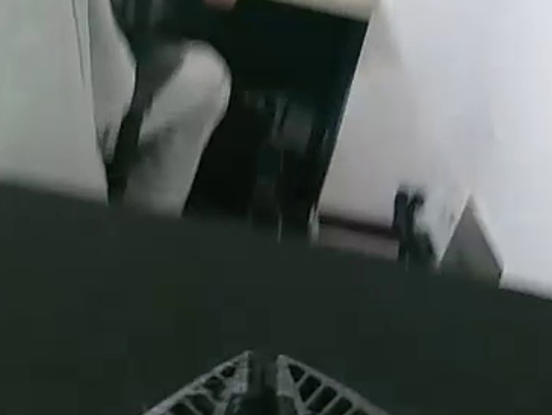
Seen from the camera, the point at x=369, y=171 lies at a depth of 2.02 metres.
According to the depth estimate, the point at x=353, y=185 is 2.05 metres from the camera.
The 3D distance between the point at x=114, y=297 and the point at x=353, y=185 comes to 1.67 metres.
